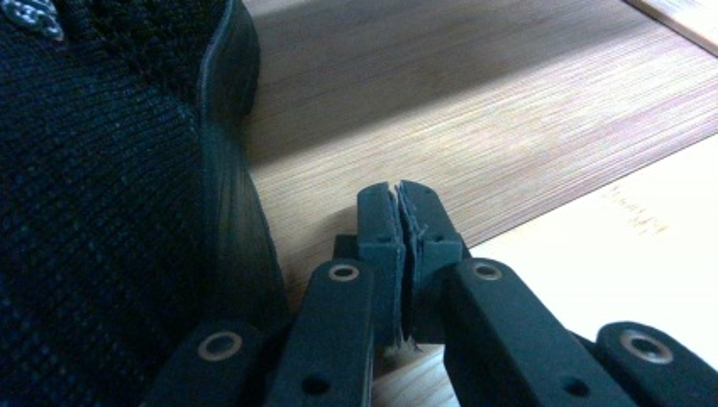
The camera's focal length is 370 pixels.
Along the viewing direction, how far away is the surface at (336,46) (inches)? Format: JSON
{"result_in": 7}

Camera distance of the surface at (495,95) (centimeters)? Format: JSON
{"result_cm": 15}

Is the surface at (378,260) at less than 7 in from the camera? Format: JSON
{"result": true}

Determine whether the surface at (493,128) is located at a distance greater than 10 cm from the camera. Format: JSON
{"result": true}

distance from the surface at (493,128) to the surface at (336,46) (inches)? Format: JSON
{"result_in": 3}

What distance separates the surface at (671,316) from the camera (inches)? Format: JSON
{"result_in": 4}

